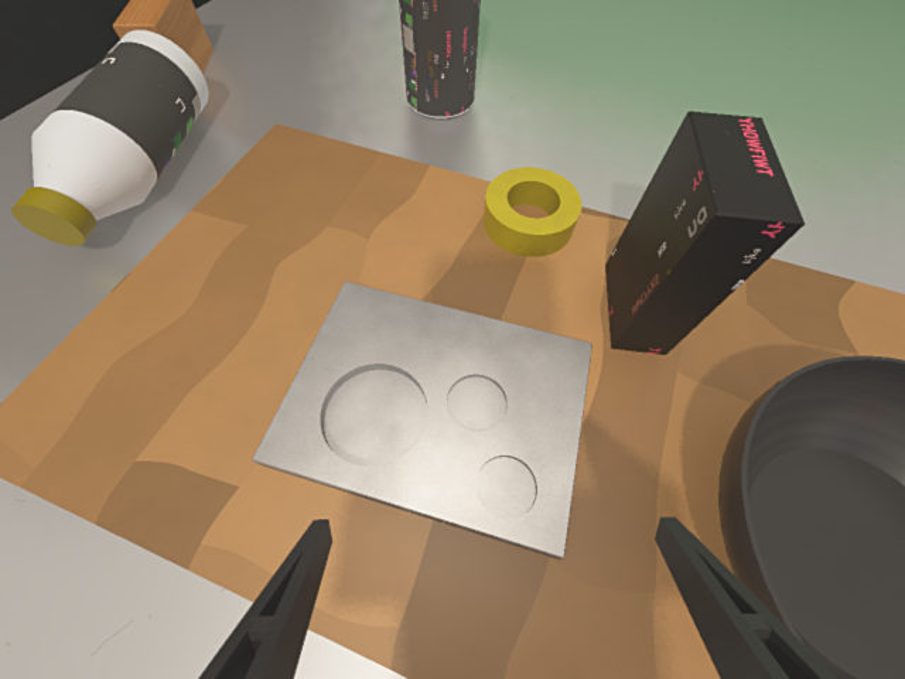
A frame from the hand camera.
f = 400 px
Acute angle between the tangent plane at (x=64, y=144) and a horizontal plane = 30°
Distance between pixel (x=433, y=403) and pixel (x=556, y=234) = 0.121 meters
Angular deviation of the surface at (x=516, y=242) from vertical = 0°
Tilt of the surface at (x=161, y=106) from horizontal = 70°
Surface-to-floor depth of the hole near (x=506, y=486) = 0.003 meters
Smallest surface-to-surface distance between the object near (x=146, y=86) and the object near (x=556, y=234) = 0.203 meters
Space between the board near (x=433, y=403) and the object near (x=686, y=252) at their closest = 0.013 meters
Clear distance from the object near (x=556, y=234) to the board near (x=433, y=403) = 0.055 meters
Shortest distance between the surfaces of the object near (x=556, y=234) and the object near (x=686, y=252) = 0.027 meters
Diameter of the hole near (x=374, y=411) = 0.049 meters
